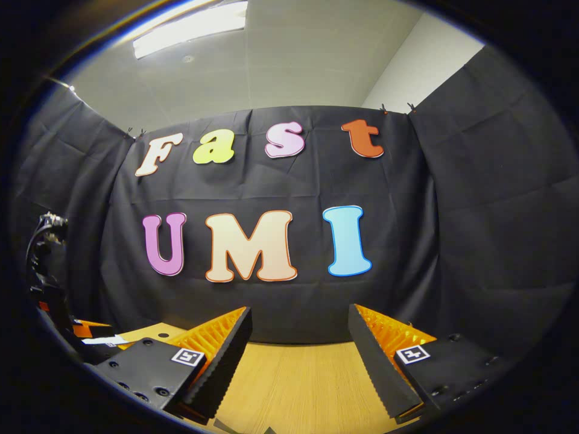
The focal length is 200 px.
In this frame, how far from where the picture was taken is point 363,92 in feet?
5.72

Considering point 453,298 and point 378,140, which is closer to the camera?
point 453,298

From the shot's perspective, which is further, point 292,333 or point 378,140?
point 378,140

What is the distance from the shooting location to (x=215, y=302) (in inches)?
26.59

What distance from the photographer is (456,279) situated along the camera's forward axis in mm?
516

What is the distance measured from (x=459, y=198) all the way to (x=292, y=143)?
80.2 centimetres

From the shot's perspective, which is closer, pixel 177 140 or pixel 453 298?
pixel 453 298

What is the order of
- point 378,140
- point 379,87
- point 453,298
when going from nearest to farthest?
point 453,298 → point 378,140 → point 379,87

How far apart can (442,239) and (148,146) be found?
174.2cm

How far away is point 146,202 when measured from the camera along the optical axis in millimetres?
798

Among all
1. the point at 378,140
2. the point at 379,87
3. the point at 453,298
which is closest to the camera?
the point at 453,298

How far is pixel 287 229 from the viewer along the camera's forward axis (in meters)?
0.75

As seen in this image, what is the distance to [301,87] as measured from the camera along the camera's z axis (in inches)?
69.98

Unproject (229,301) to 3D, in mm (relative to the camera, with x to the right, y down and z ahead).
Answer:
(-245, 380, 676)

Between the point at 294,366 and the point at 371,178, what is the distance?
35.94 inches

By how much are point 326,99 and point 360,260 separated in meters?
2.27

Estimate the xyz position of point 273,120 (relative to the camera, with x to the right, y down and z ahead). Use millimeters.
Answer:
(-95, -597, 926)

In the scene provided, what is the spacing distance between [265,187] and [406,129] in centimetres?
85.3

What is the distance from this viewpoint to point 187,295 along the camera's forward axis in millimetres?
675

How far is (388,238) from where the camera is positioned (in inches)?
27.39

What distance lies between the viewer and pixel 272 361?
20.03 inches

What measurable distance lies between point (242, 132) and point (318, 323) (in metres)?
1.06

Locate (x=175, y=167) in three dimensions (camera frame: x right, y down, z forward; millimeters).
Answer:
(-608, -300, 861)
